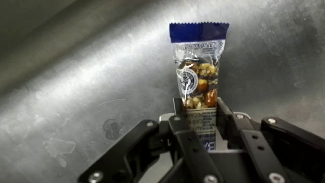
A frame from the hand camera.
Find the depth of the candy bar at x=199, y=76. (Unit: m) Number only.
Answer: 0.142
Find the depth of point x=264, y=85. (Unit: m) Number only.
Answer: 0.182
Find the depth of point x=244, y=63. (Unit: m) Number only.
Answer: 0.178
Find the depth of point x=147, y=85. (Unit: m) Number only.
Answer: 0.189
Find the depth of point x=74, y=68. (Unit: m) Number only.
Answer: 0.189
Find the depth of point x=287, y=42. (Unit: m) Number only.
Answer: 0.171
